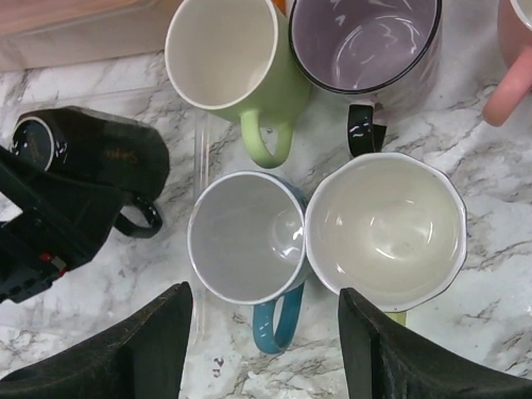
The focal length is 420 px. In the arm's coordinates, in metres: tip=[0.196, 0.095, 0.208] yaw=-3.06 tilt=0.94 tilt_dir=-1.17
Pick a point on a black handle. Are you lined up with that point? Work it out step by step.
Black handle: at (364, 135)
Going straight down, the gripper lands at: (330, 281)
Gap right in the image ≈ 0.012 m
Gap up in the image ≈ 0.085 m
Image right, in the arm's axes = (cos(yaw), sin(yaw)) = (cos(-3.06), sin(-3.06)) = (-0.997, -0.082)
Image up, in the arm's axes = (-sin(yaw), cos(yaw)) = (0.082, -0.997)
Move = gap right × image right + gap up × image up = 0.012 × (-0.997, -0.082) + 0.085 × (0.082, -0.997) = (-0.005, -0.086) m
Goal = tip + move = (0.196, 0.095) + (-0.005, -0.086) = (0.191, 0.009) m
Length of the move = √((-0.005)² + (-0.086)²) = 0.086 m
Lined up (within 0.02 m)? 0.086 ≥ 0.02, so no
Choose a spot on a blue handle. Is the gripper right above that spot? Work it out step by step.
Blue handle: at (270, 342)
Going straight down, the gripper lands at: (330, 281)
Gap right in the image ≈ -0.049 m
Gap up in the image ≈ -0.043 m
Image right, in the arm's axes = (cos(yaw), sin(yaw)) = (cos(-3.06), sin(-3.06)) = (-0.997, -0.082)
Image up, in the arm's axes = (-sin(yaw), cos(yaw)) = (0.082, -0.997)
Move = gap right × image right + gap up × image up = -0.049 × (-0.997, -0.082) + (-0.043) × (0.082, -0.997) = (0.045, 0.047) m
Goal = tip + move = (0.196, 0.095) + (0.045, 0.047) = (0.241, 0.142) m
Length of the move = √(0.045² + 0.047²) = 0.065 m
Lined up (within 0.02 m)? 0.065 ≥ 0.02, so no
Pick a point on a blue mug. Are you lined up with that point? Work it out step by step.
Blue mug: at (246, 225)
Going straight down, the gripper lands at: (330, 281)
Gap right in the image ≈ -0.083 m
Gap up in the image ≈ 0.035 m
Image right, in the arm's axes = (cos(yaw), sin(yaw)) = (cos(-3.06), sin(-3.06)) = (-0.997, -0.082)
Image up, in the arm's axes = (-sin(yaw), cos(yaw)) = (0.082, -0.997)
Move = gap right × image right + gap up × image up = -0.083 × (-0.997, -0.082) + 0.035 × (0.082, -0.997) = (0.086, -0.028) m
Goal = tip + move = (0.196, 0.095) + (0.086, -0.028) = (0.282, 0.067) m
Length of the move = √(0.086² + (-0.028)²) = 0.090 m
Lined up (within 0.02 m)? 0.090 ≥ 0.02, so no
